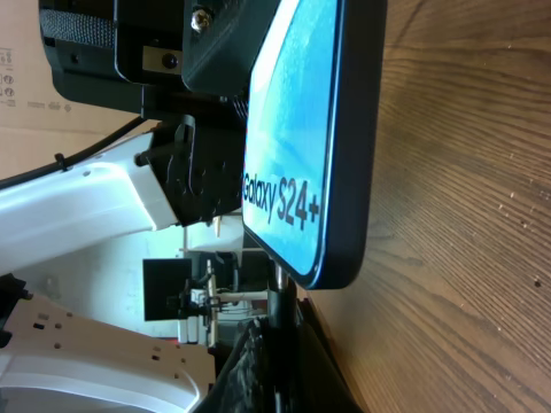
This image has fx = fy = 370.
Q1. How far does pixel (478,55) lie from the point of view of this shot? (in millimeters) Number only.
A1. 233

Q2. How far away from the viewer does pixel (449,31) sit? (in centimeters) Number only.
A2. 26.1

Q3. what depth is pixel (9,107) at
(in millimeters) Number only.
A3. 752

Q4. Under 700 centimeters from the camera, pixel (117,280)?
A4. Yes.

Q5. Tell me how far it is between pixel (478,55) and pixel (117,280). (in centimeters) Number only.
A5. 356.6

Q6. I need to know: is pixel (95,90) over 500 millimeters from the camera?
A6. No.

